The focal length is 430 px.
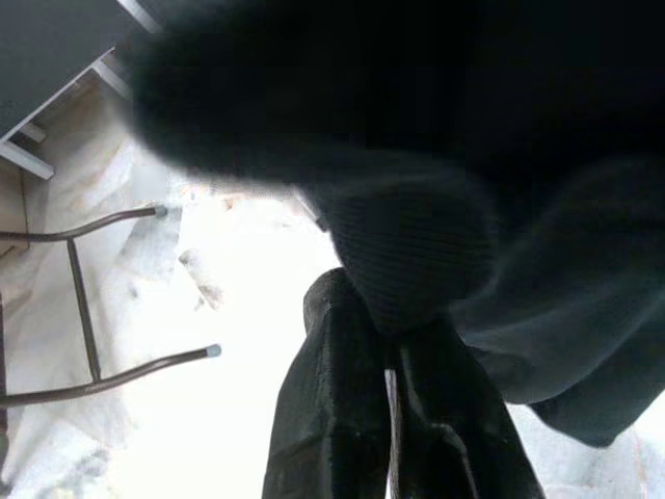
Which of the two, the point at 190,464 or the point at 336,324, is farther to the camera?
the point at 190,464

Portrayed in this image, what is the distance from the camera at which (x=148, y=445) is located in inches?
34.34

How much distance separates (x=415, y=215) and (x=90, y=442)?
1113mm

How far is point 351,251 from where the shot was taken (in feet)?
0.219

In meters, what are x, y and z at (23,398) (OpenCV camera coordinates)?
(-0.553, 0.263, 0.742)

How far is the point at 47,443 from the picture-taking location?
0.973 m

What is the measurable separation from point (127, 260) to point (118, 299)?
0.111 meters

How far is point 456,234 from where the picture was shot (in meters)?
0.065

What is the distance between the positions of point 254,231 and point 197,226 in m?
0.177

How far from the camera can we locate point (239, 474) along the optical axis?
0.783 meters

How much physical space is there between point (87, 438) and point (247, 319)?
0.455 m

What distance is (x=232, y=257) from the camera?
0.986 m

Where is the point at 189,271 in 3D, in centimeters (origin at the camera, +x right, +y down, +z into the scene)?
(-35.4, 5.4, 101.5)

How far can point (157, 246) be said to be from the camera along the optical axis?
109.2cm

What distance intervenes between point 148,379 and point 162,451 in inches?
6.22

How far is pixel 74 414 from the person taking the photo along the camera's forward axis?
975 mm

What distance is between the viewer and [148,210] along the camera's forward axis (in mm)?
1112

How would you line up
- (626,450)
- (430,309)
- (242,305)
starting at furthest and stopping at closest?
(242,305) → (626,450) → (430,309)

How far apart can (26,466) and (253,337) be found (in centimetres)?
63.2

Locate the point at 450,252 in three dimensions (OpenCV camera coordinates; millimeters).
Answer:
(17, 0, 65)

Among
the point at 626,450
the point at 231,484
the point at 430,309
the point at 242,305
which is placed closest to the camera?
the point at 430,309

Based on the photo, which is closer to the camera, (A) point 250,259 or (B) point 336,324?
(B) point 336,324

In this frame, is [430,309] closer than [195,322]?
Yes
